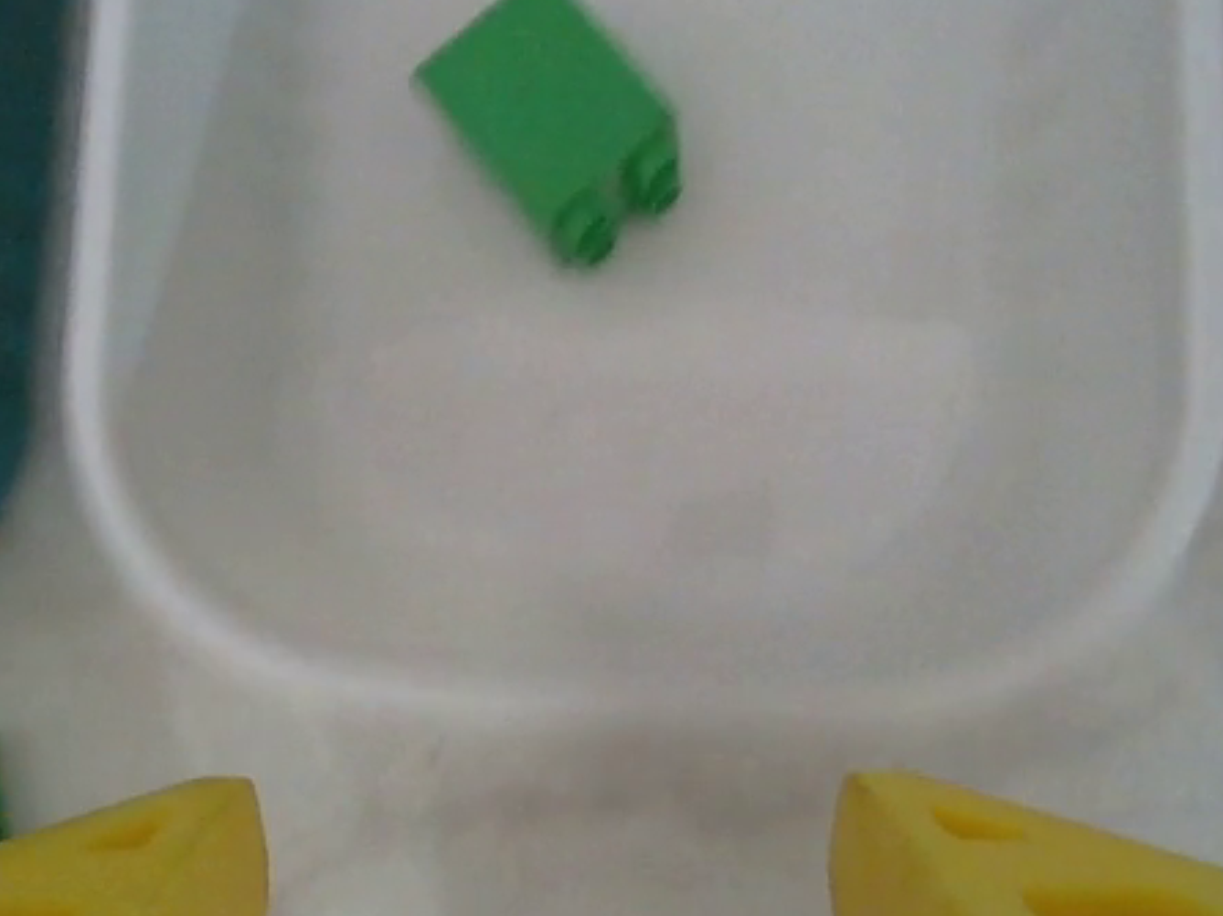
**depth of the small green brick
(Unit: centimetres) Round it. Number only.**
19

**Longest side of the small green brick — how long, in centimetres? Round it. Number only.**
5

**open gripper how much for the small green brick, in centimetres? Round it. Number only.**
3

